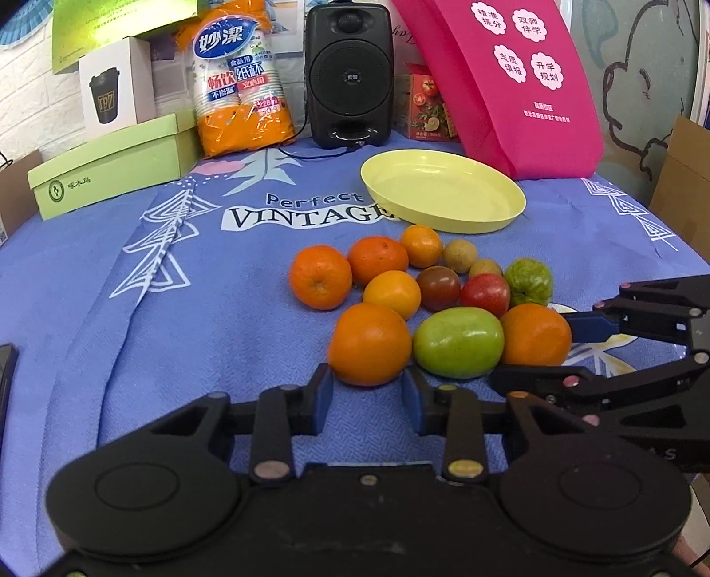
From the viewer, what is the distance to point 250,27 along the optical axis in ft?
1.17

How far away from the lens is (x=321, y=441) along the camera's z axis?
0.14 m

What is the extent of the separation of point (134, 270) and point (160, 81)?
0.41 m

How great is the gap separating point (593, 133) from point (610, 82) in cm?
40.1

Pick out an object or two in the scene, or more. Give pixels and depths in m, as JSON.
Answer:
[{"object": "green tomato", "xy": [459, 341], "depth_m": 0.155}, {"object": "green box", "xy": [111, 168], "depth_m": 0.333}, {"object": "pink bag", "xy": [514, 84], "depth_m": 0.381}, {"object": "black speaker", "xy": [348, 73], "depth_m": 0.389}, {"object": "green guava", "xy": [528, 282], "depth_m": 0.195}, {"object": "empty yellow plate", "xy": [443, 191], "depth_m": 0.356}]

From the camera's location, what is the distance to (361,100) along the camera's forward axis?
41.8 centimetres

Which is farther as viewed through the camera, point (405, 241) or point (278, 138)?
point (278, 138)

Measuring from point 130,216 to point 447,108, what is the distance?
17.49 inches

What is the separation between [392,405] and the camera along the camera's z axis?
0.16m

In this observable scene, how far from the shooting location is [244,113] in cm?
41.3

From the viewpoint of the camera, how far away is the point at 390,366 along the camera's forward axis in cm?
15.5

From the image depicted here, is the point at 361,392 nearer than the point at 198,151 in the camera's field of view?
Yes

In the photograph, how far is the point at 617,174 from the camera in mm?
774

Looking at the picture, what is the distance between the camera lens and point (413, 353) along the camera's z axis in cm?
17.0

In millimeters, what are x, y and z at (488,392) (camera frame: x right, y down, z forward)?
(63, 51, 157)

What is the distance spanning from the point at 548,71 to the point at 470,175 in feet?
0.94

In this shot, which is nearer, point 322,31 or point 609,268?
point 609,268

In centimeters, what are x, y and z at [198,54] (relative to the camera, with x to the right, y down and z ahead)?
(-24.5, -34.9, 34.3)
